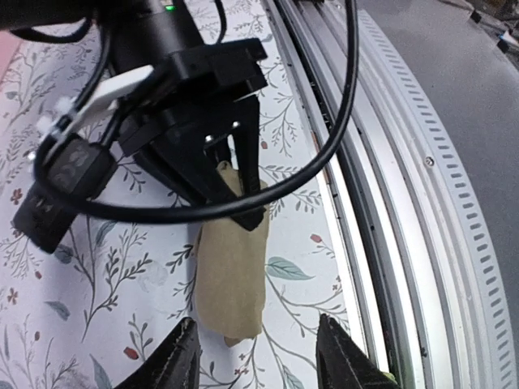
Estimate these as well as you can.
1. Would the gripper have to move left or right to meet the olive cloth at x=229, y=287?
Left.
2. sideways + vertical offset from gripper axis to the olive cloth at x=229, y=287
Left 1.6 centimetres, then down 2.3 centimetres.
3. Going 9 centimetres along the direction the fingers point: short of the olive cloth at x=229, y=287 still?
No.
